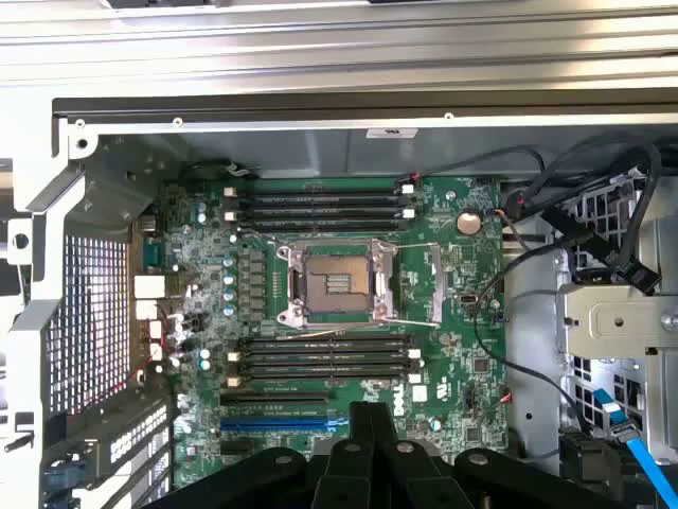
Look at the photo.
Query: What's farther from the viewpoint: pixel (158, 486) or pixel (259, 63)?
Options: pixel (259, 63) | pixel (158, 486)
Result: pixel (259, 63)
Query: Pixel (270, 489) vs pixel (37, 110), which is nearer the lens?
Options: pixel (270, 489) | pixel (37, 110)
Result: pixel (270, 489)
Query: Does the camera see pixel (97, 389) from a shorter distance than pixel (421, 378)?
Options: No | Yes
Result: Yes
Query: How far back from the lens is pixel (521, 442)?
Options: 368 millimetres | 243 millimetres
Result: 368 millimetres
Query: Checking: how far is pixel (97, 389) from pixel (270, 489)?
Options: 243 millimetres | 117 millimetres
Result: 243 millimetres
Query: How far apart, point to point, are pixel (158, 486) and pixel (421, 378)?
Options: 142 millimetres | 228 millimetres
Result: 228 millimetres
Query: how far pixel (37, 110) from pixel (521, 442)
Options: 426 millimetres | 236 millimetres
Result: 426 millimetres
